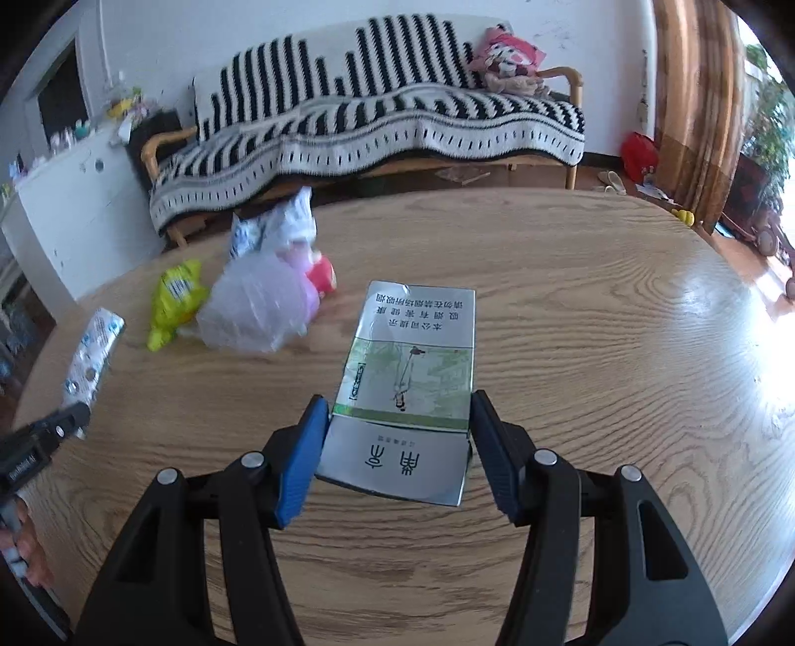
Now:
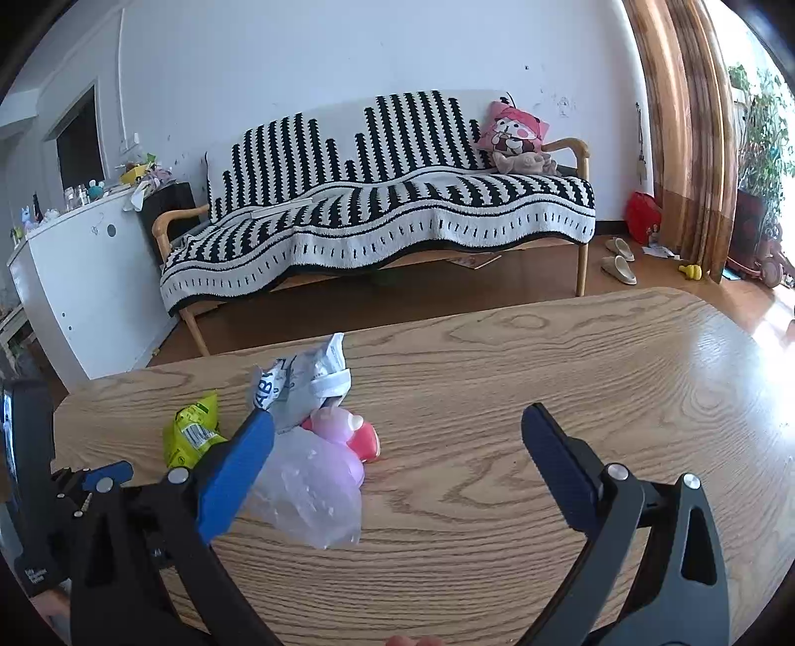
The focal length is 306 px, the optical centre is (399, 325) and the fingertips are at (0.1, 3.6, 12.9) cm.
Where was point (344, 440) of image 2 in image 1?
[303, 271]
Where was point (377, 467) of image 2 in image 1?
[333, 302]
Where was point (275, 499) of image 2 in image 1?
[237, 312]
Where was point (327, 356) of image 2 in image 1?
[295, 206]
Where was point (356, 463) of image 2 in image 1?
[312, 292]
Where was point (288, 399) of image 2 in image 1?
[260, 249]
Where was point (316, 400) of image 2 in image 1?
[283, 243]
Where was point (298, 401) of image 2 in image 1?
[268, 247]
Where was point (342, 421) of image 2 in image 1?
[302, 255]
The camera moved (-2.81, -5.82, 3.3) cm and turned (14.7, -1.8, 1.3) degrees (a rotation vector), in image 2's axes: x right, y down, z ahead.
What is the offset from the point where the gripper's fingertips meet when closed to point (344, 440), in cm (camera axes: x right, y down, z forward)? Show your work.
Match in image 1: (303, 271)
Lens distortion: too large to triangulate
Depth by eye ≈ 18.5 cm
Right of the camera ≈ -3.6 cm
Down from the camera ≈ 7.4 cm
From the fingertips = (right, down, depth) − fingertips = (-3.6, 7.4, 18.5) − (0.1, 3.6, 12.9) = (-3.7, 3.8, 5.6) cm
Would closing now pinch that exact spot? no
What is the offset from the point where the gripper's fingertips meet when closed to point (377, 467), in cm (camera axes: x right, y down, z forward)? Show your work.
Match in image 1: (333, 302)
Lens distortion: too large to triangulate
Depth by eye ≈ 20.2 cm
Right of the camera ≈ -1.6 cm
Down from the camera ≈ 10.2 cm
From the fingertips = (right, down, depth) − fingertips = (-1.6, 10.2, 20.2) − (0.1, 3.6, 12.9) = (-1.7, 6.6, 7.3) cm
Would closing now pinch that exact spot? no
